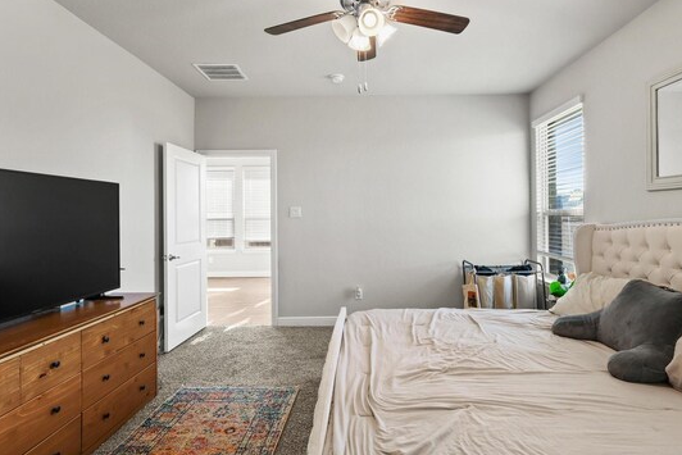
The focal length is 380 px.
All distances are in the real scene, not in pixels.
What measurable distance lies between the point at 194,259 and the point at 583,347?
3646mm

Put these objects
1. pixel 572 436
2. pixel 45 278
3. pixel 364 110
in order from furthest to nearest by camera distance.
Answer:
pixel 364 110 → pixel 45 278 → pixel 572 436

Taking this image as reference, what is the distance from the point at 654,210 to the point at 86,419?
359 centimetres

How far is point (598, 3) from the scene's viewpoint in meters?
2.33

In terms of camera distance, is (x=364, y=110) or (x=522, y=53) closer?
(x=522, y=53)

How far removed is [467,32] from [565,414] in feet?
8.49

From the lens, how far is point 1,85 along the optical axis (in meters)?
2.16

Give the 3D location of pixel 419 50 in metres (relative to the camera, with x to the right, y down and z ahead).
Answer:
(0.67, -1.48, 3.12)

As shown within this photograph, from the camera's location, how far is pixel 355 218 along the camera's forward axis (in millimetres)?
4410

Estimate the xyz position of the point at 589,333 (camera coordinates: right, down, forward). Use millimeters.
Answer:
(1455, 621, 2161)

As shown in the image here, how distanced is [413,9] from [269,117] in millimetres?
2798

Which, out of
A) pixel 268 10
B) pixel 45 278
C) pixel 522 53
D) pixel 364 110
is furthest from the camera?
pixel 364 110

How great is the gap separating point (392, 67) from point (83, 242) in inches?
110

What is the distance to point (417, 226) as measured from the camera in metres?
4.35

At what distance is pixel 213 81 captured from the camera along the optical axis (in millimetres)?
3925

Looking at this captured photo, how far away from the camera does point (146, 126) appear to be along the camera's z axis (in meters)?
3.57

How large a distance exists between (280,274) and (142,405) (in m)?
2.01

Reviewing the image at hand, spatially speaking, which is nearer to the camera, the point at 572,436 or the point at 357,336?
the point at 572,436

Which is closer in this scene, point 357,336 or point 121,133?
point 357,336

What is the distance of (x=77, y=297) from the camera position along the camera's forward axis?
7.64 ft

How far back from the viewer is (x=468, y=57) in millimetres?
3232

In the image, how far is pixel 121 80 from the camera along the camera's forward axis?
3.19m

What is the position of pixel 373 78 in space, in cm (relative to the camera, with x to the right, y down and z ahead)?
(34, -151, 381)
